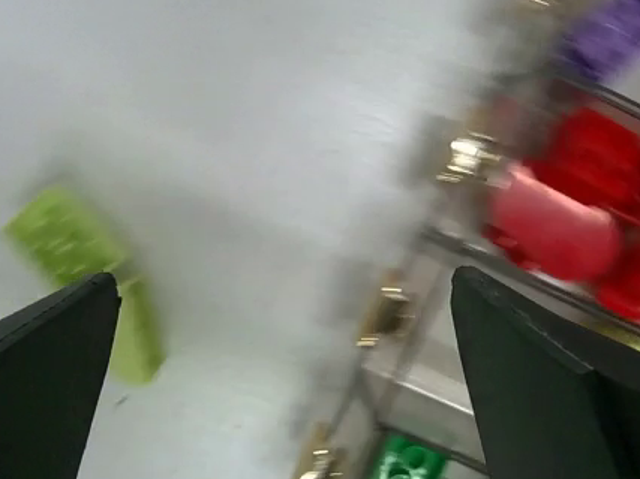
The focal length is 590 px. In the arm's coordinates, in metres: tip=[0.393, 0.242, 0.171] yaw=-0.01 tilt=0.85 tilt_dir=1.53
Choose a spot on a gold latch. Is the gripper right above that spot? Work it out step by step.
Gold latch: at (320, 472)
Spot straight below the gripper: (285, 238)
Gap right in the image ≈ 0.015 m
Gap up in the image ≈ -0.103 m
Image right, in the arm's axes = (cos(yaw), sin(yaw)) = (cos(-0.01), sin(-0.01)) = (1.000, -0.010)
Image up, in the arm's axes = (-sin(yaw), cos(yaw)) = (0.010, 1.000)
Move = gap right · image right + gap up · image up = 0.015 · (1.000, -0.010) + (-0.103) · (0.010, 1.000) = (0.014, -0.103) m
Goal = tip + move = (0.393, 0.242) + (0.014, -0.103) = (0.407, 0.139) m
Length of the move = √(0.014² + (-0.103)²) = 0.104 m
Lined up (within 0.02 m)? 0.104 ≥ 0.02, so no
